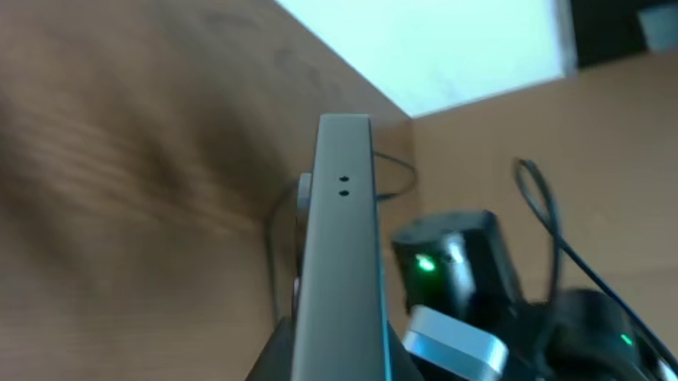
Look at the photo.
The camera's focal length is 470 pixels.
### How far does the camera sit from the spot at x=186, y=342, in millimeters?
approximately 435 millimeters

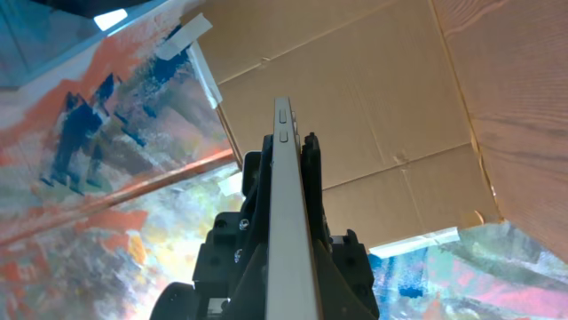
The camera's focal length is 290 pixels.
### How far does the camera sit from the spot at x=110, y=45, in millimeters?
approximately 857 millimeters

